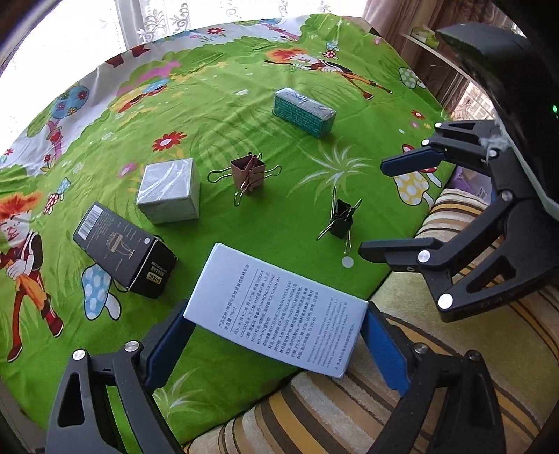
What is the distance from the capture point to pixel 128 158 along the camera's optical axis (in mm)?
195

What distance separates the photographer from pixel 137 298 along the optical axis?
14.0cm

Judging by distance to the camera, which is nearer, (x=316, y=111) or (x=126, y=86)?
(x=316, y=111)

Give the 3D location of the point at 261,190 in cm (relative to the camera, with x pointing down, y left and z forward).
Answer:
(-4.5, 1.2, 18.5)

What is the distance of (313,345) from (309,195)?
0.13 m

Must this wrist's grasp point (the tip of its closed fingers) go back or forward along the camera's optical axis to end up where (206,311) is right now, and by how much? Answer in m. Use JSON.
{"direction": "back", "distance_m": 0.037}

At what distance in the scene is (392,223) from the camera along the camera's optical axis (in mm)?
183

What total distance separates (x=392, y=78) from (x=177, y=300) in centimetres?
51.9

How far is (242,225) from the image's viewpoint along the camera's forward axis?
17.1cm

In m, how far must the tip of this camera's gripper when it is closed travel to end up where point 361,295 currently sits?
0.07

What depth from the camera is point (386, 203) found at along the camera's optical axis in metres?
0.19

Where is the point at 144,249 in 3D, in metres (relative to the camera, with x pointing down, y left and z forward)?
(0.005, 0.082, 0.116)

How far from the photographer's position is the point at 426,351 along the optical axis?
0.06 metres

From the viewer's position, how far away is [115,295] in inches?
5.47

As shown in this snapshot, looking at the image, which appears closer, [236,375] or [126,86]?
[236,375]

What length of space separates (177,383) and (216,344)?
4.6 centimetres

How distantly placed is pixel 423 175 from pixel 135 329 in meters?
0.34

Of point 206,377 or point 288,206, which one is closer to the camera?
point 206,377

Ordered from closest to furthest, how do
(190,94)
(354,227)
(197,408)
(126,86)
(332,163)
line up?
(197,408) < (354,227) < (332,163) < (190,94) < (126,86)

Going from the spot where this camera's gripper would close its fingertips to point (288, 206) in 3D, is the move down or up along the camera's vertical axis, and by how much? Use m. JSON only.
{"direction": "up", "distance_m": 0.065}

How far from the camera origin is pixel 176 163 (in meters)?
0.15

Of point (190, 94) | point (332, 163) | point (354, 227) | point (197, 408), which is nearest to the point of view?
point (197, 408)

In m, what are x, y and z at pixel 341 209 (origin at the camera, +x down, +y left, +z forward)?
(-0.024, -0.050, 0.157)

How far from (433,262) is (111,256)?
18.8cm

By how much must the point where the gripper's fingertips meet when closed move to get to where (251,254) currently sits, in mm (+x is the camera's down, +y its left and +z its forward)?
(-25, 18, 32)

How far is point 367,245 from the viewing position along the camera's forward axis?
0.411 ft

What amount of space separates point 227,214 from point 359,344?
13.8 centimetres
